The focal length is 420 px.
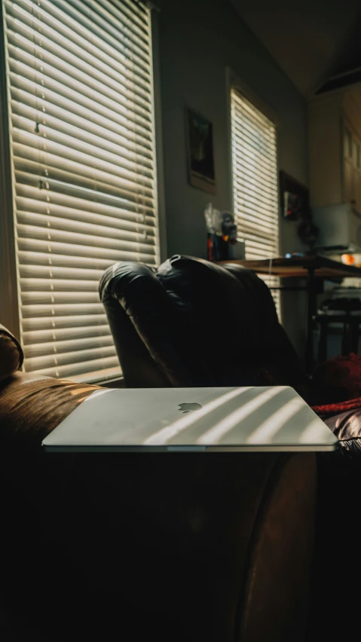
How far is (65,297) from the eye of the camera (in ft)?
5.70

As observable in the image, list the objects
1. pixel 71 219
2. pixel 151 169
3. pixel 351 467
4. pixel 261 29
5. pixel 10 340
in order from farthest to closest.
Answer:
pixel 261 29 > pixel 151 169 > pixel 71 219 > pixel 10 340 > pixel 351 467

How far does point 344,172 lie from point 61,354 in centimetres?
436

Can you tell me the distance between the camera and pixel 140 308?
118cm

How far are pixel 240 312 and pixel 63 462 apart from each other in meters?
1.01

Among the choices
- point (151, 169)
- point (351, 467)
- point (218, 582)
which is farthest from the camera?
point (151, 169)

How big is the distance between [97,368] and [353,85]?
4540 millimetres

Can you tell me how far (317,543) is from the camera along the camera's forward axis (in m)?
0.72

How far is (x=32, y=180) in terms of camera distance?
1.59 meters

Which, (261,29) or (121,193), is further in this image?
(261,29)

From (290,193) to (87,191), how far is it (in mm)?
3046

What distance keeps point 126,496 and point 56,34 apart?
187 cm

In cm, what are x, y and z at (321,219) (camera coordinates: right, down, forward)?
(166, -119, 492)

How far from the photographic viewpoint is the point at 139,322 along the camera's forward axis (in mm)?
1180

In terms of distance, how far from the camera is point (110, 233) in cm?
199

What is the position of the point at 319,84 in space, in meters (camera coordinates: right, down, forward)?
(1.54, -2.62, 4.62)

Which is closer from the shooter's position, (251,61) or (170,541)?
(170,541)

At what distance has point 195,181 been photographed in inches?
106

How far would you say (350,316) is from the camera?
3.21 meters

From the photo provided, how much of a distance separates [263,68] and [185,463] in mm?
4115

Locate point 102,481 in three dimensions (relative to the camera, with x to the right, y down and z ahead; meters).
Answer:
(-0.10, 0.21, 0.55)

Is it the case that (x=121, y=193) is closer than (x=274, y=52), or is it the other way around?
(x=121, y=193)

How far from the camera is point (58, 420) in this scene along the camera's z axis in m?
0.64
